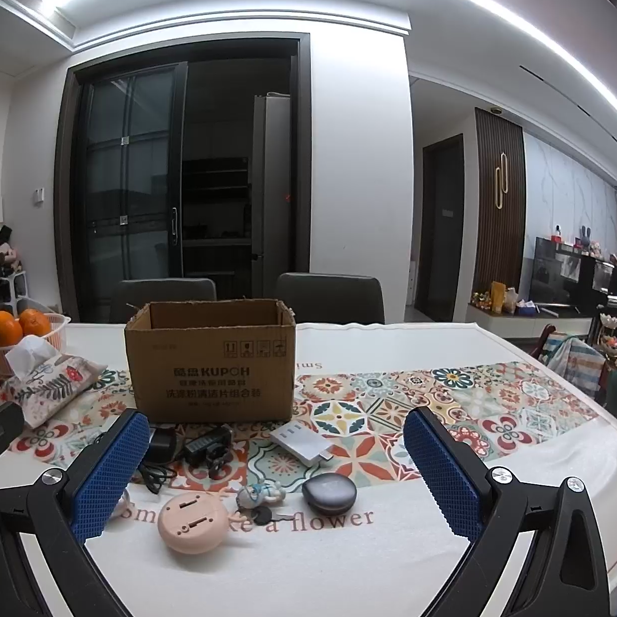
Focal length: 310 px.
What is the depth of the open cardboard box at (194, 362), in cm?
42.0
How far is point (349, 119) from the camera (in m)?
1.378
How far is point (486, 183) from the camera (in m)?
2.144
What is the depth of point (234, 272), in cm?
355.3
